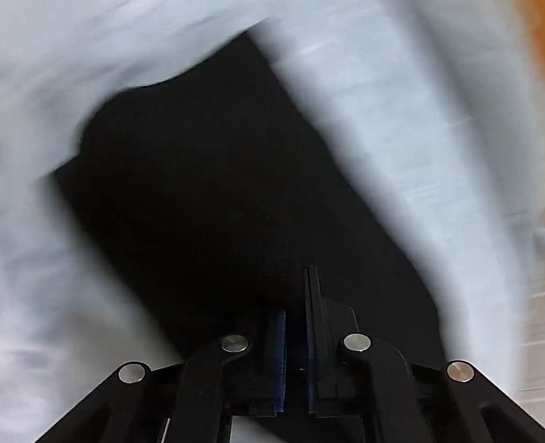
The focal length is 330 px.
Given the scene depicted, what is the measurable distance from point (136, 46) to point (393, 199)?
0.315 metres

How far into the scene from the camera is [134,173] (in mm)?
154

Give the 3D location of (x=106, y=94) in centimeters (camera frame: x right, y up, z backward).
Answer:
(-8.7, 6.3, -14.7)

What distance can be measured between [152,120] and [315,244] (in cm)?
13.3

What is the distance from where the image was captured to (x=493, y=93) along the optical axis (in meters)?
0.685

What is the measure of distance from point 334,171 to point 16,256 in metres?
0.236

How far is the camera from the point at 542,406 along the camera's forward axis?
1.114 meters

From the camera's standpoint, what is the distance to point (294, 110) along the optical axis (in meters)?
0.257

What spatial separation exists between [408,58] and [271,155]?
566 mm

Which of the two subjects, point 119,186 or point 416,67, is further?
point 416,67

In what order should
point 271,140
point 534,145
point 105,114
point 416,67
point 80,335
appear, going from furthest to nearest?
point 534,145 → point 416,67 → point 271,140 → point 105,114 → point 80,335

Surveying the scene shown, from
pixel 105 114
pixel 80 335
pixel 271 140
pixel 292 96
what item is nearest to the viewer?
pixel 80 335

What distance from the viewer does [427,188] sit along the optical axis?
18.89 inches

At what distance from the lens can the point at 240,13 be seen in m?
0.236

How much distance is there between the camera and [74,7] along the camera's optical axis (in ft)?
0.436

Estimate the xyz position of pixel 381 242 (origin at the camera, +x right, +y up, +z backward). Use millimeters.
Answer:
(101, -21, -298)

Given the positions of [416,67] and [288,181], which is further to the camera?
[416,67]

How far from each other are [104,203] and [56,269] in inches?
1.53

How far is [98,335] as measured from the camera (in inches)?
5.02

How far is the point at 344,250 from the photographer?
0.820 ft

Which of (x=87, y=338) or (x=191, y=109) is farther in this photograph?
(x=191, y=109)

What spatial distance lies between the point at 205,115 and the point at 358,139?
0.199 metres

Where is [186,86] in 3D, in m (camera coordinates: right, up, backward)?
(-0.053, 0.080, -0.185)
